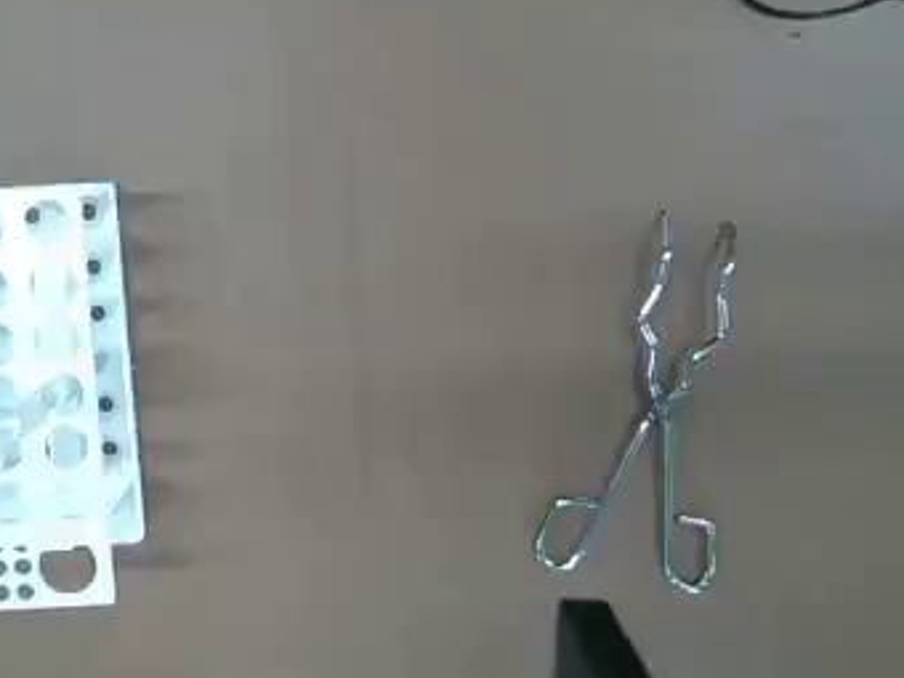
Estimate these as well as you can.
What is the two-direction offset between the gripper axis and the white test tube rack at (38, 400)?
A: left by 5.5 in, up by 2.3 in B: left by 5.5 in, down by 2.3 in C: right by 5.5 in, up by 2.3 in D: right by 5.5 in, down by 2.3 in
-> B
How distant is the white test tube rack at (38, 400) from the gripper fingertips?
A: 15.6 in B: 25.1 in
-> A
